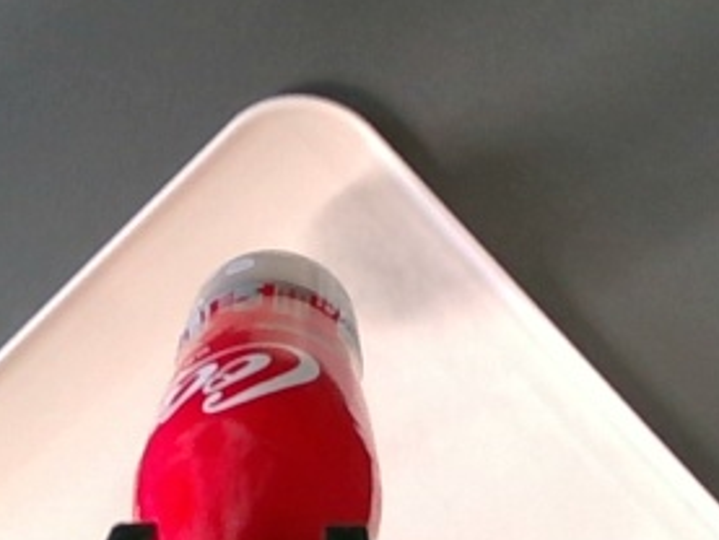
| the spot at pixel [170, 40] camera depth | 336 mm |
| measured depth of the spot at pixel [201, 16] | 333 mm |
| the spot at pixel [214, 24] depth | 333 mm |
| the spot at pixel [658, 533] depth (from camera) | 357 mm |
| the spot at pixel [426, 151] depth from viewpoint | 335 mm |
| depth to the spot at pixel [369, 307] | 348 mm |
| the spot at pixel [354, 234] depth from viewpoint | 343 mm |
